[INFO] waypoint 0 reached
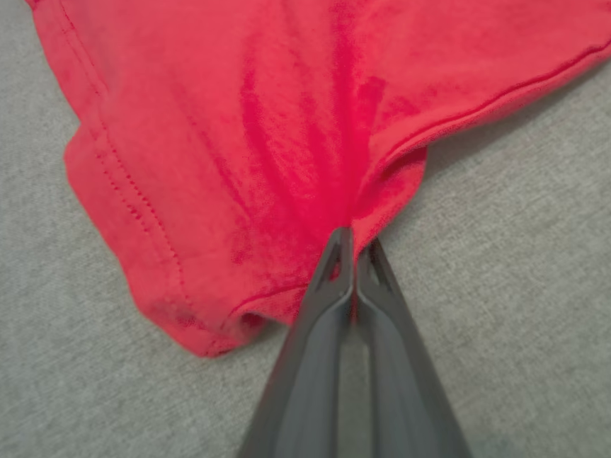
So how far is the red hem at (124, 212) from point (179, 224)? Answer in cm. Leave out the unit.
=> 1.7
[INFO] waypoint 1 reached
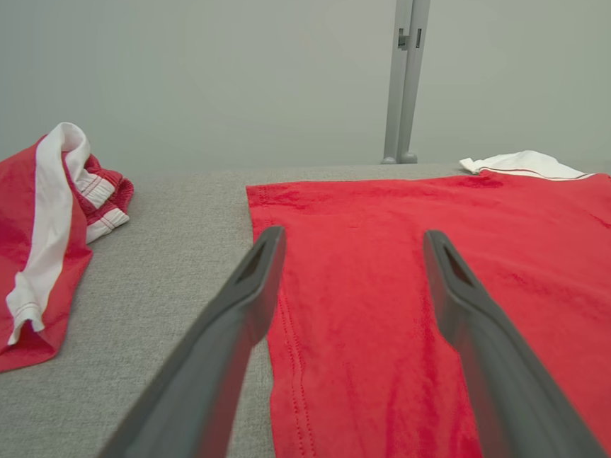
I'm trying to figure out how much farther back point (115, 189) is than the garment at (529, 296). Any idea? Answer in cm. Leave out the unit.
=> 10.9
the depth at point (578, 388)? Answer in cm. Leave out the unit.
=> 17.5
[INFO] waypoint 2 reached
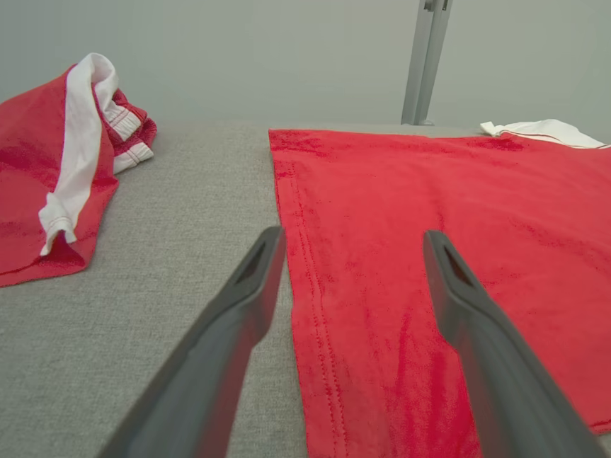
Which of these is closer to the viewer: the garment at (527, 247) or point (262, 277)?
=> point (262, 277)
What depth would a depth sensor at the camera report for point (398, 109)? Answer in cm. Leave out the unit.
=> 71.7
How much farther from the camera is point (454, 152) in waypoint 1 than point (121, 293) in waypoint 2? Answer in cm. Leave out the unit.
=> 55.4
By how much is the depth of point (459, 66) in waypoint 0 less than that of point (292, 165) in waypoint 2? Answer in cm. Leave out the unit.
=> 20.6
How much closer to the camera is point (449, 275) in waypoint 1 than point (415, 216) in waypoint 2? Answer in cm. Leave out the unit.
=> 17.8
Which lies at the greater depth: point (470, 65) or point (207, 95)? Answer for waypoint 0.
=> point (207, 95)
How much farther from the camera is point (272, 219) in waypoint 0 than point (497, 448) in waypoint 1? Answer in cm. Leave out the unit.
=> 4.7
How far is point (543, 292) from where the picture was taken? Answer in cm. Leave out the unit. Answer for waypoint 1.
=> 22.7
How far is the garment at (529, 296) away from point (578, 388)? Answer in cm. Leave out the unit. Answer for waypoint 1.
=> 6.6
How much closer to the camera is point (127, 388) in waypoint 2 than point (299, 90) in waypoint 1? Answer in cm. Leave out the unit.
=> 48.3
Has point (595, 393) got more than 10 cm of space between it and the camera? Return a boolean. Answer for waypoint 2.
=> True
